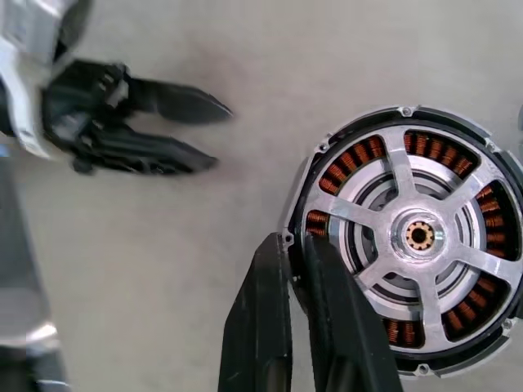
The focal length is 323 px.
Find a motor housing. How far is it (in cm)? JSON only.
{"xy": [408, 237], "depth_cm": 9.5}
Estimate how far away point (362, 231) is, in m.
0.10
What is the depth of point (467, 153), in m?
0.10
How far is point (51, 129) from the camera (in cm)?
17.8
